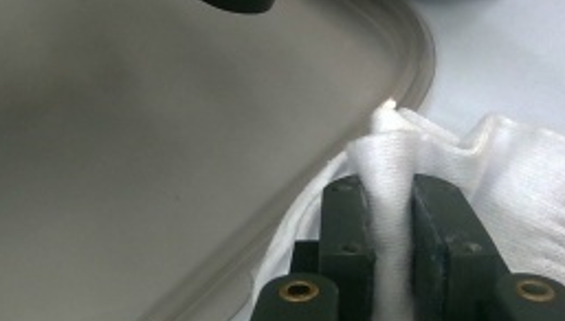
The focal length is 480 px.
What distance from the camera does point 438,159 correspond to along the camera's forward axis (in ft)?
0.297

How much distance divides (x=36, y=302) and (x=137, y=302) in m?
0.039

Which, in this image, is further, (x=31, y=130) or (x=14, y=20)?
(x=14, y=20)

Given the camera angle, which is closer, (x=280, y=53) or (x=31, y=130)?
(x=280, y=53)

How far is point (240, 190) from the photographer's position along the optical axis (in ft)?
0.514

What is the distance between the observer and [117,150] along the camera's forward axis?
0.602 ft

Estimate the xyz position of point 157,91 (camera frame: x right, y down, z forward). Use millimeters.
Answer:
(-46, -26, 189)

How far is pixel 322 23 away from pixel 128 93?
0.079 m

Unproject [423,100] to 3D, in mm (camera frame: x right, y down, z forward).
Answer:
(45, -19, 148)

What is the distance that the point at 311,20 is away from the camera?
0.175 metres

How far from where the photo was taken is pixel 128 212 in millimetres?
170

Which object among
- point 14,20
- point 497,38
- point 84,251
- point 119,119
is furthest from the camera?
point 14,20

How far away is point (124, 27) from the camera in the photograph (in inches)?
8.31

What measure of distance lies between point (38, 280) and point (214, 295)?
0.222ft

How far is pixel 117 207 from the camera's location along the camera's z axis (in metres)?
0.172

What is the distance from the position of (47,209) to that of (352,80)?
119mm

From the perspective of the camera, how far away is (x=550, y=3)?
0.146m

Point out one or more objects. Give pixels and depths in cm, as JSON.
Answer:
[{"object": "metal tray", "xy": [104, 148], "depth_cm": 18.6}, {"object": "white sock", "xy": [530, 209], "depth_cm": 8.1}]
